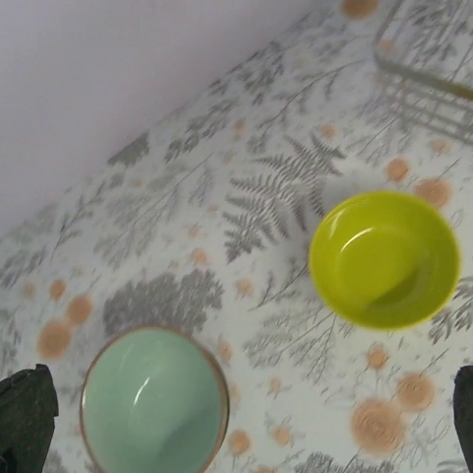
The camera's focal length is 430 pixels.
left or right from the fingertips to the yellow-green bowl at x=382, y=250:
right
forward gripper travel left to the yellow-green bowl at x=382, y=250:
26 cm
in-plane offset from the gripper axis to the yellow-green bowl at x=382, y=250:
right 12 cm, down 10 cm
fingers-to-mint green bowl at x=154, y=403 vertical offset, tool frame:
down 20 cm
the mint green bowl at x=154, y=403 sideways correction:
left 8 cm
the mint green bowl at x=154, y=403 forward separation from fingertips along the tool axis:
19 cm
